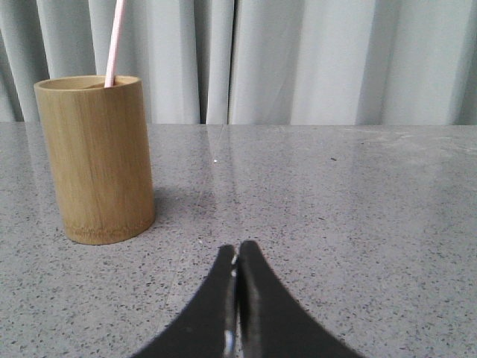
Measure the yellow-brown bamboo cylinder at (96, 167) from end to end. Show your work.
Actual size: about 14.9 cm
Endpoints: (86, 76), (106, 243)
Apparent size = sqrt((106 - 86)^2 + (243 - 76)^2) = 168 px
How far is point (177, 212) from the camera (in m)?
0.361
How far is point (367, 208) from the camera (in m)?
0.369
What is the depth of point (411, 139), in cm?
59.5
